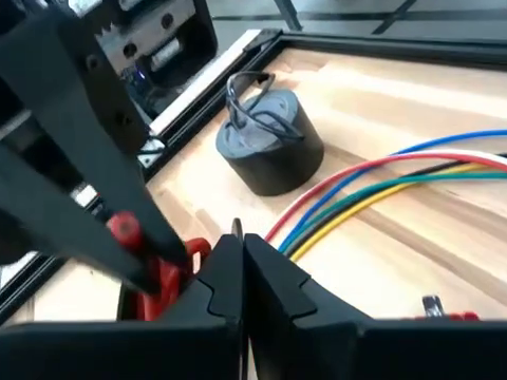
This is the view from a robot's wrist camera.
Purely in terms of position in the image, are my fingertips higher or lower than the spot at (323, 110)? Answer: lower
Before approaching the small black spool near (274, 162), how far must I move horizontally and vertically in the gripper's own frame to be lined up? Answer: right 5.5 cm, down 4.5 cm
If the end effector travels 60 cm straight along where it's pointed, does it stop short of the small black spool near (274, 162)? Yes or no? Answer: no
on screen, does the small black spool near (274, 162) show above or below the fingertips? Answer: above
